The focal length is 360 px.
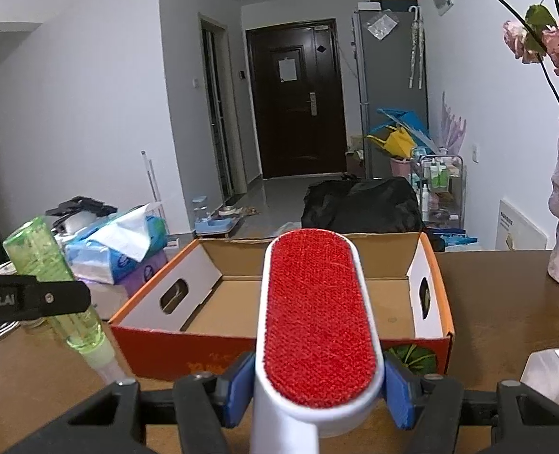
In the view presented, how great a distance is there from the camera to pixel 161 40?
7.944ft

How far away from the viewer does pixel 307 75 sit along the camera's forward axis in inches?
172.51

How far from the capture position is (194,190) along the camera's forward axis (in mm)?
3039

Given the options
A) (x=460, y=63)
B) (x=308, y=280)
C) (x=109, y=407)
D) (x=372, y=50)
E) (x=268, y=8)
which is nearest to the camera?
(x=109, y=407)

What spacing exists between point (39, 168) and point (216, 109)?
6.447 ft

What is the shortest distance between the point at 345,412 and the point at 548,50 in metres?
0.35

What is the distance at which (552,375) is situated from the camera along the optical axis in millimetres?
190

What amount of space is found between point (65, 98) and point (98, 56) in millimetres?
511

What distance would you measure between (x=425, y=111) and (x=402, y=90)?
259mm

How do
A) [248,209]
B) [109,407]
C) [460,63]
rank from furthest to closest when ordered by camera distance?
1. [248,209]
2. [460,63]
3. [109,407]

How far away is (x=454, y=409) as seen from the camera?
6.8cm

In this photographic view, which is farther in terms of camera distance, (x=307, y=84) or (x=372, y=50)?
(x=307, y=84)

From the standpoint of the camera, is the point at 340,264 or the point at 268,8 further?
the point at 268,8

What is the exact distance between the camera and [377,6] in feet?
8.10

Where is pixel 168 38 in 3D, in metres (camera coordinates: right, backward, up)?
(-0.935, -2.535, 1.569)

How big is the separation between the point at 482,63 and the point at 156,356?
170.6 centimetres

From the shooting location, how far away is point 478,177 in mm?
1572

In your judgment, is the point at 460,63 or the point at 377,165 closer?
the point at 460,63

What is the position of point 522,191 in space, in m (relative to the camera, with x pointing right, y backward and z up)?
(0.877, -1.084, 0.159)

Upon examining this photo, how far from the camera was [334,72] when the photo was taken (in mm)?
4313

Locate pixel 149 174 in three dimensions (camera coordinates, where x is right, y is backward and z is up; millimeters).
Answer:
(-1070, -2783, 454)

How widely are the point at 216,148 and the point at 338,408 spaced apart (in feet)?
12.43

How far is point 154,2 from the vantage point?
90.82 inches
